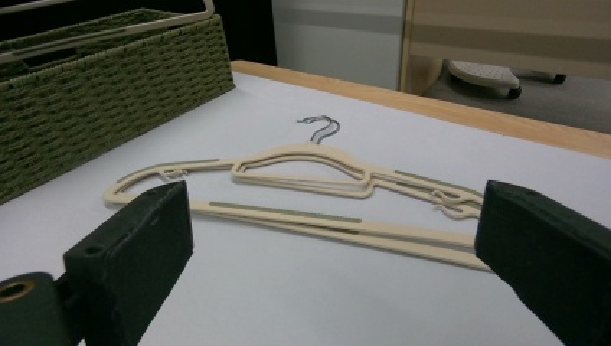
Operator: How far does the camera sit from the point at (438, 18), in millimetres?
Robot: 1298
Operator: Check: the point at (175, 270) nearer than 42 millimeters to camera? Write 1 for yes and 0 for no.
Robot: 0
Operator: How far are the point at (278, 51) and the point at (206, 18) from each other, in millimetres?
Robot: 1377
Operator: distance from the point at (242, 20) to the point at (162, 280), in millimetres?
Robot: 1480
